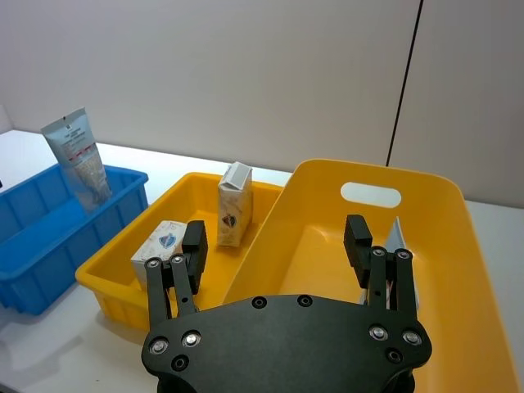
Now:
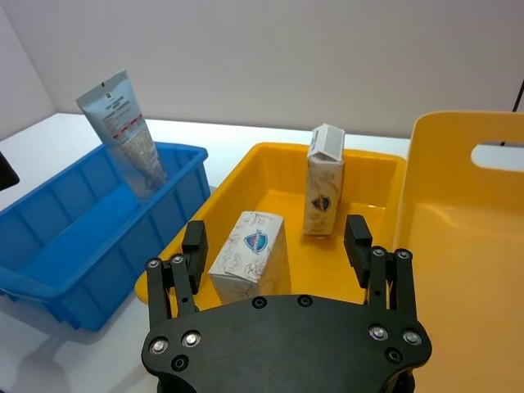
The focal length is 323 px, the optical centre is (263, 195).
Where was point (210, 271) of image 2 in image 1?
[131, 258]
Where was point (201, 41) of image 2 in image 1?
[153, 84]
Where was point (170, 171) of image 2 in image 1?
[115, 190]
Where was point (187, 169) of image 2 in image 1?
[130, 189]
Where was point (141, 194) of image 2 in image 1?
[88, 207]
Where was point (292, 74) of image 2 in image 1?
[226, 118]
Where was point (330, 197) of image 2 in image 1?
[235, 216]
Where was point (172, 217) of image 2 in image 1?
[113, 226]
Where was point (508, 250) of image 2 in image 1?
hidden
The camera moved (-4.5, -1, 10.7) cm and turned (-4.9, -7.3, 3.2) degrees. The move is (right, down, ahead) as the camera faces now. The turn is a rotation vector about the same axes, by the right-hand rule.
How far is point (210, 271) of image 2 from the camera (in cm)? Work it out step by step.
Match in image 1: (131, 258)
Lens distortion: small
Without the rotation = (131, 258) rotated by (4.9, 7.3, -3.2) degrees = (181, 233)
Parallax in y = 233 − 271 = -38 px
Pixels from centre = 233 − 195 = 38 px
Depth = (focal length × move down − pixels from centre × move ahead) ÷ parallax = (323 × (-1) − 38 × 10.7) ÷ (-38) = (-323 − 406.6) ÷ (-38) = -729.6 ÷ (-38) = 19.2 cm
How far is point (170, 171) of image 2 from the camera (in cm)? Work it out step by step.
Match in image 1: (115, 190)
Lens distortion: small
Without the rotation = (115, 190) rotated by (4.9, 7.3, -3.2) degrees = (161, 170)
Parallax in x = 161 − 170 = -9 px, too small to triangulate
Depth ≈ 42.5 cm
